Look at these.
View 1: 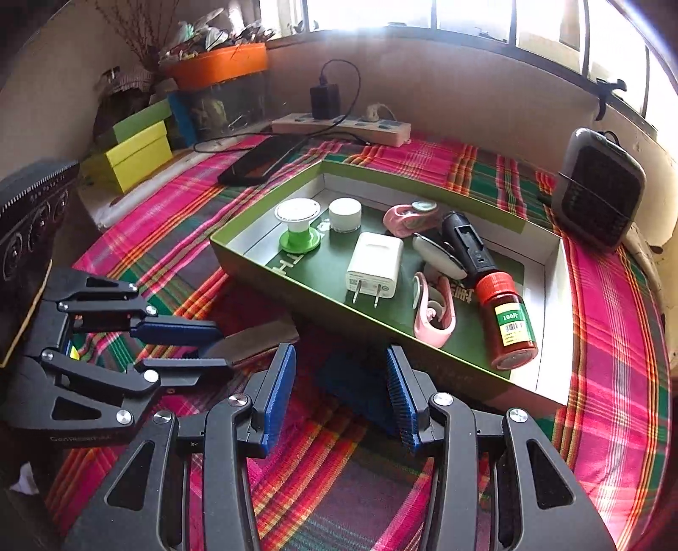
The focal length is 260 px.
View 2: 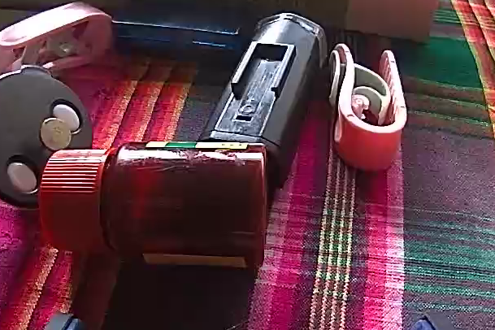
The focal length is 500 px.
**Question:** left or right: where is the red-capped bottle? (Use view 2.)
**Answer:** left

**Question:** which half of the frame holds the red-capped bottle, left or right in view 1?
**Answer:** right

